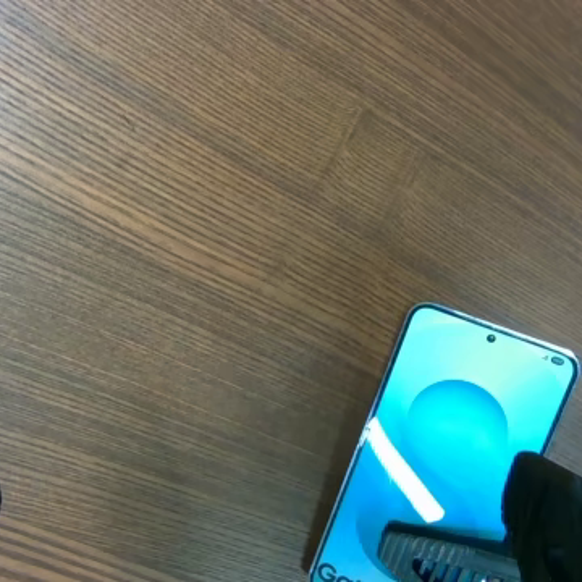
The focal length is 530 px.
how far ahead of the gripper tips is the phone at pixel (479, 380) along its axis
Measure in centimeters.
13.4
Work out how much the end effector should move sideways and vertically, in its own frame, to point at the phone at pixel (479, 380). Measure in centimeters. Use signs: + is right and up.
(10.5, -7.5)
